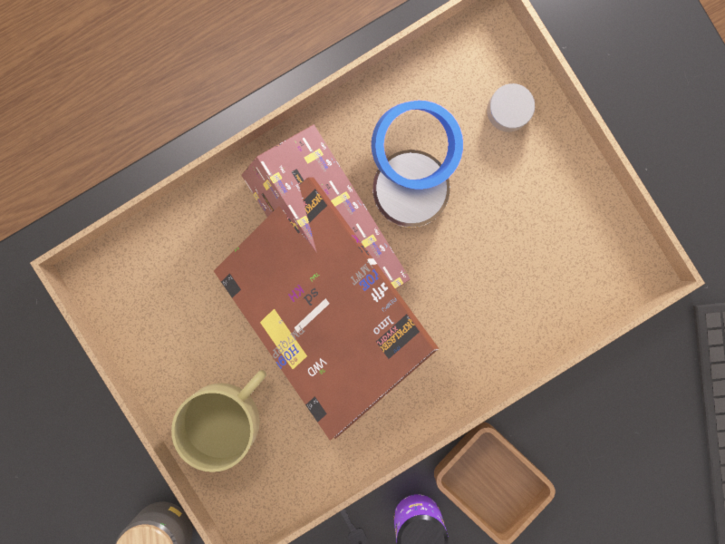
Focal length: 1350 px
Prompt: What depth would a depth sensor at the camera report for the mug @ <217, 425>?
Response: 1.51 metres

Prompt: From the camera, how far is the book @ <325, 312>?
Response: 1.42 metres

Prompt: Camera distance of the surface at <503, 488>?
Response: 1.52 metres

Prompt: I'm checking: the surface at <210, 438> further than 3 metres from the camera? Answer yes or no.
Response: No

